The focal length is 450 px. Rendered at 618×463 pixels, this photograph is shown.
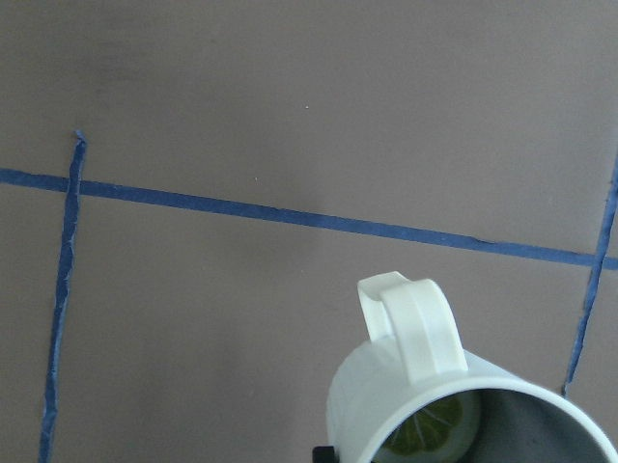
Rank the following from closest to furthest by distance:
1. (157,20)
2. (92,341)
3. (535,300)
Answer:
1. (157,20)
2. (92,341)
3. (535,300)

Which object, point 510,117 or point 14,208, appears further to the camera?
point 510,117

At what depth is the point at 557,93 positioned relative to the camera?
0.338m

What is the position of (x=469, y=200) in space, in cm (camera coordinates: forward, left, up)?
(34.0, -12.1, 2.6)

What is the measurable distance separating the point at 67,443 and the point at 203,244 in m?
0.177

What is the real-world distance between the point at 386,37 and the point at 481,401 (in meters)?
0.244

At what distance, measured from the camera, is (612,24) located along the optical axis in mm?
337

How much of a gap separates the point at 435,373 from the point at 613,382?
328 mm

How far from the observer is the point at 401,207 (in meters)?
0.334

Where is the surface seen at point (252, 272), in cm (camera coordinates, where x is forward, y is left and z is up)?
(32.6, 4.1, -2.8)

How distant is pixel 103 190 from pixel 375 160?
0.625ft

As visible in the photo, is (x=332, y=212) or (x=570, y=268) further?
(x=570, y=268)

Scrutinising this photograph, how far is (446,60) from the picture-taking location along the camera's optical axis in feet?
1.063

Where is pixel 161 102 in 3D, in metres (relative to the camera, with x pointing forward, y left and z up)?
(0.303, 0.100, 0.089)

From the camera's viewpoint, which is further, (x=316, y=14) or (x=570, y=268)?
(x=570, y=268)

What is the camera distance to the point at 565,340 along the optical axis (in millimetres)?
366

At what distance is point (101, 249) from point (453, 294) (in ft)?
0.854

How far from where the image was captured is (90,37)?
0.958ft

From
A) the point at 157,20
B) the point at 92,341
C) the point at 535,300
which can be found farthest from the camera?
the point at 535,300

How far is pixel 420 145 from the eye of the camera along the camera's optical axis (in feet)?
1.081

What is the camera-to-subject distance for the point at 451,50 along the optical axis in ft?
1.061

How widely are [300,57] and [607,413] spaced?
1.267 ft

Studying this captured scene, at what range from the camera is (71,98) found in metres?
0.295
